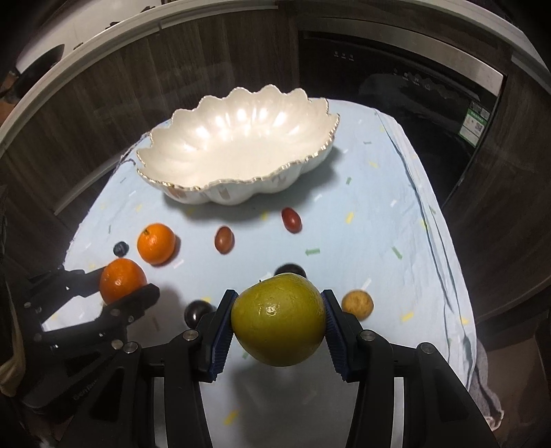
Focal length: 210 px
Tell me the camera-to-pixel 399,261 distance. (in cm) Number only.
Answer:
19.0
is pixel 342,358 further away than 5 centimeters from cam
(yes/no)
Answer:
yes
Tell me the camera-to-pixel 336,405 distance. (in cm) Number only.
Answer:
12.3
